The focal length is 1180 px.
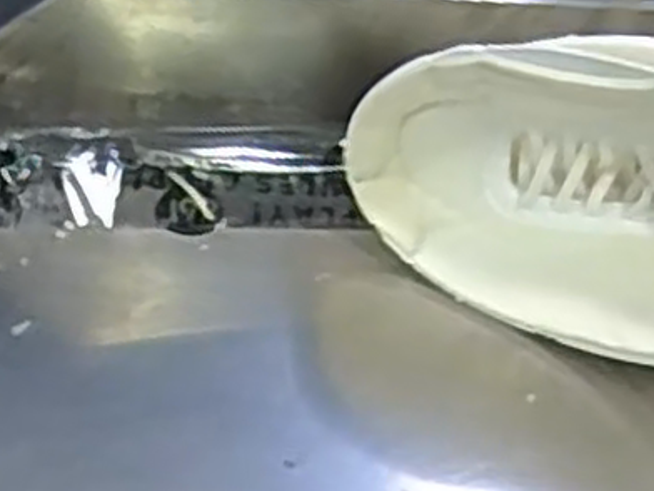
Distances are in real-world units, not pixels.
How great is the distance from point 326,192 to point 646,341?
0.189m

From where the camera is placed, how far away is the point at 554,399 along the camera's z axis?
1.879ft

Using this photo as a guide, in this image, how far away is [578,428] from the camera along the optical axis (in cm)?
56.4

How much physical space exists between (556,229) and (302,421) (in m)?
0.169

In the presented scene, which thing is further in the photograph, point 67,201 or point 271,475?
point 67,201

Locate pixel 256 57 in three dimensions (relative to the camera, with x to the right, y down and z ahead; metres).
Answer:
(-0.037, -0.099, 0.620)

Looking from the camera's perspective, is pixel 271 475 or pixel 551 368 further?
pixel 551 368

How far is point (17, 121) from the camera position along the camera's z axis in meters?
0.625

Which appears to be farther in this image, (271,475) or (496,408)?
(496,408)

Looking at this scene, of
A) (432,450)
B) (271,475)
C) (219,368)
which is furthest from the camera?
(432,450)

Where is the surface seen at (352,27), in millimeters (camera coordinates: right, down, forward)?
(14, -113, 611)

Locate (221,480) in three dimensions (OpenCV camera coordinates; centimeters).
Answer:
(-4.3, 9.4, 47.8)

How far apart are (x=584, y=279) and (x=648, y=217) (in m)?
0.044

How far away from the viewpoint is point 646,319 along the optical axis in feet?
1.843

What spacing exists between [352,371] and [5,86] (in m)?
0.230

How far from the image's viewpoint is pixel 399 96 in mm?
581

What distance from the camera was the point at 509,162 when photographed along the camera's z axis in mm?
594

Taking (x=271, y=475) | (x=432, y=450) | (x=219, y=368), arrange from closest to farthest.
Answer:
(x=271, y=475) < (x=219, y=368) < (x=432, y=450)

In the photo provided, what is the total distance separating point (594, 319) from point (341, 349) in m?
0.128

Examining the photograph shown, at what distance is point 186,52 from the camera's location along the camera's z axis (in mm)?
604

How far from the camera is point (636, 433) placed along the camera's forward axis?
55.4cm

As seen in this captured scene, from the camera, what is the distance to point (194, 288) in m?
0.574

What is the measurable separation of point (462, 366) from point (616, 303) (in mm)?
82
